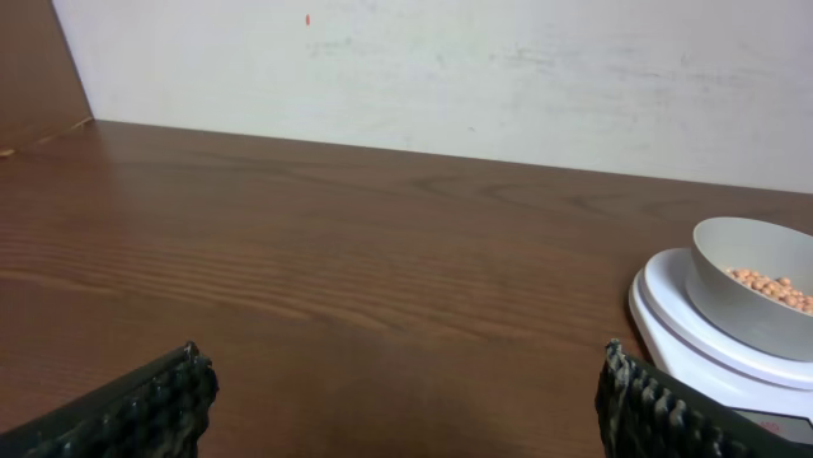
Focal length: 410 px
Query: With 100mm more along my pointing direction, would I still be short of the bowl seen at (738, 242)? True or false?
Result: True
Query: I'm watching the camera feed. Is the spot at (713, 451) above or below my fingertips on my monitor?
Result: Below
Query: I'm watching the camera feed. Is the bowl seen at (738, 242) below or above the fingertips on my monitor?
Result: Above
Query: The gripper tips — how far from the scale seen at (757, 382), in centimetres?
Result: 29cm
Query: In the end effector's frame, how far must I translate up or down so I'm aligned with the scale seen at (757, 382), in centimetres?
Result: 14cm down
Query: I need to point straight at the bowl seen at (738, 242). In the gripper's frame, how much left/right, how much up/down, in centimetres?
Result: 26cm right, then 8cm down
